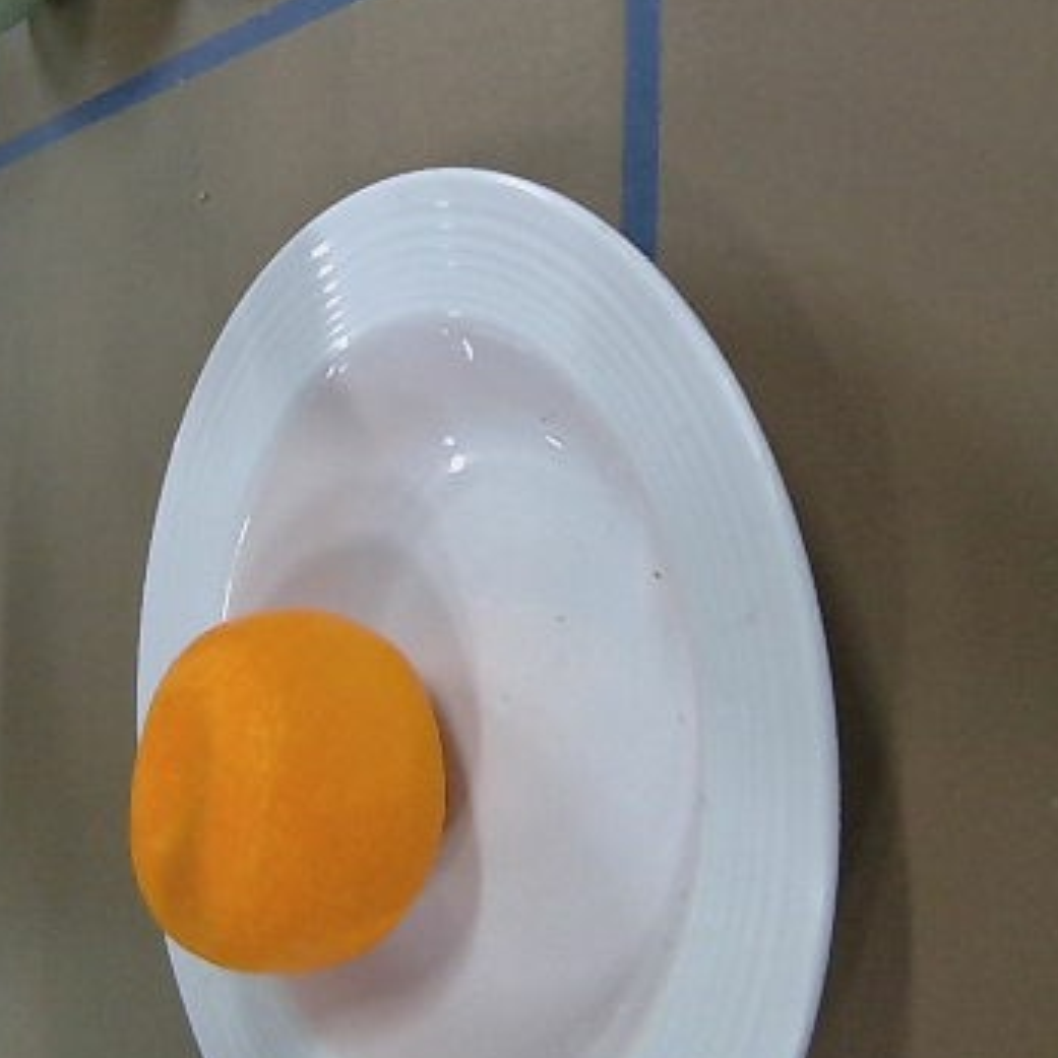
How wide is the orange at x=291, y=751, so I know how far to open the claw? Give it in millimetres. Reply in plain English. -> The width across the orange at x=291, y=751 works out to 70 millimetres.
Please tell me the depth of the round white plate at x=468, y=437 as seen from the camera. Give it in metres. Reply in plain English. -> The round white plate at x=468, y=437 has a depth from the camera of 0.31 metres.
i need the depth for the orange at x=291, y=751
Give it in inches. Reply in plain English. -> The distance from the camera to the orange at x=291, y=751 is 12 inches.
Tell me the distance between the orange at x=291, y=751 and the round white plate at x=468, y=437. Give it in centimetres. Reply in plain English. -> Measured in 3D, the distance from the orange at x=291, y=751 to the round white plate at x=468, y=437 is 8 centimetres.
